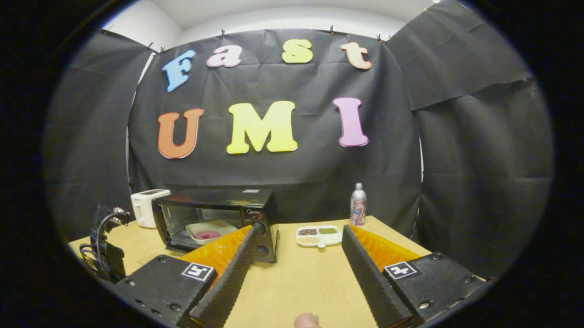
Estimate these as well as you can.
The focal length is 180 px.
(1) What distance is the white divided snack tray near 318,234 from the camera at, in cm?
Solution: Depth: 57.7 centimeters.
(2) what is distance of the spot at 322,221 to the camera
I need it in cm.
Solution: 77.6 centimeters.
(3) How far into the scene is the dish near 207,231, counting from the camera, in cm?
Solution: Roughly 45.7 centimeters from the viewpoint.
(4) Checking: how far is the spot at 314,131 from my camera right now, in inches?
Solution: 31.0 inches from the camera.
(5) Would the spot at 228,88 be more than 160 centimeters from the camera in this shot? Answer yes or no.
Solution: No.
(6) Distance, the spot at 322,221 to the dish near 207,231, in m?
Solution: Around 0.524 meters, point to point.
